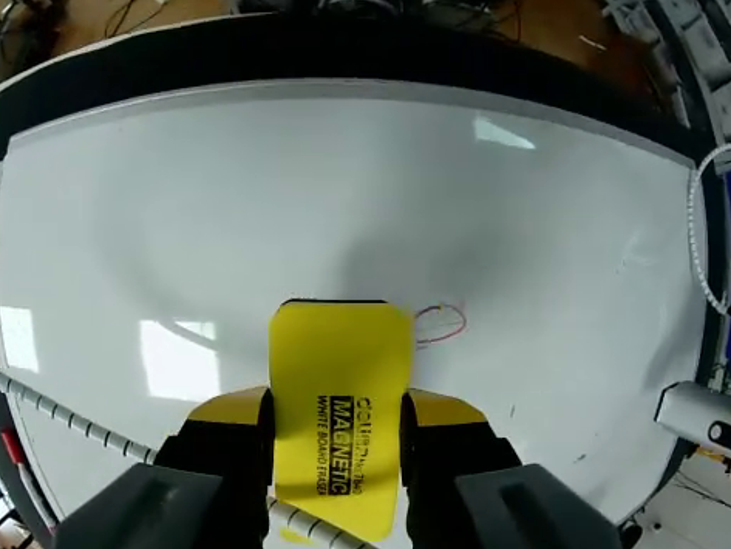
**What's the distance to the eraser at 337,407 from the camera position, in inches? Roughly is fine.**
Approx. 4 in.

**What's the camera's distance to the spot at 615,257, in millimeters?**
Approx. 236 mm.

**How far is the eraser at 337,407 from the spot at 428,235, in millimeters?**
Approx. 132 mm.

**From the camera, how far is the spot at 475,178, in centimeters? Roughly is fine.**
Approx. 21 cm.

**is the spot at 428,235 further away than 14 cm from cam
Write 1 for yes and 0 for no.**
1

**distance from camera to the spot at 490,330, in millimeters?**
Approx. 213 mm.

